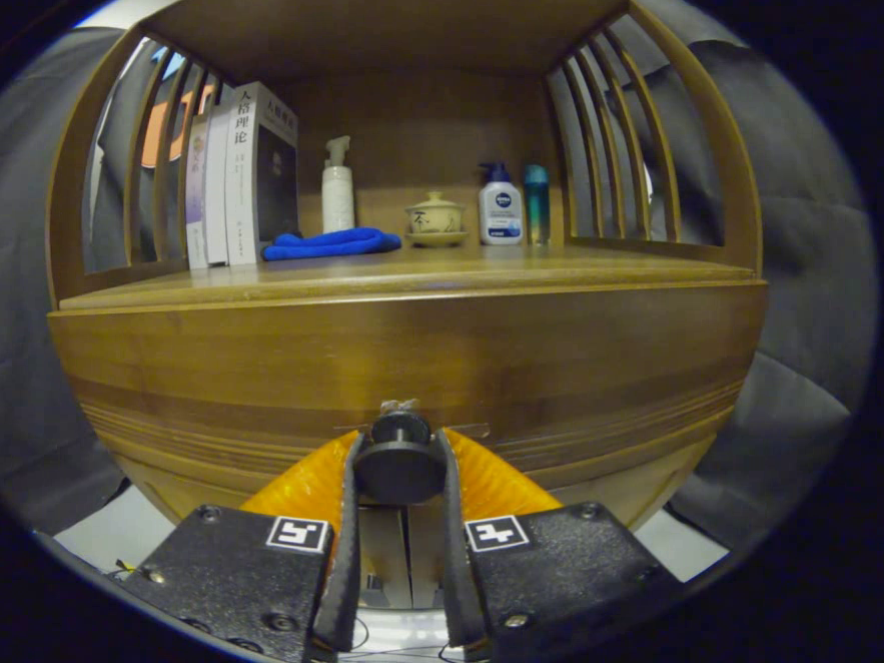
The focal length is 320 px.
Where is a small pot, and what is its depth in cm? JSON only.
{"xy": [438, 213], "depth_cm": 39.1}
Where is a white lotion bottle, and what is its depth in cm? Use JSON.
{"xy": [336, 178], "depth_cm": 40.5}
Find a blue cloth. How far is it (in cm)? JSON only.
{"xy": [358, 240], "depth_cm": 33.6}
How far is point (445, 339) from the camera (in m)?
0.13
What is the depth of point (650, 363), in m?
0.14
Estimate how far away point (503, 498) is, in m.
0.08
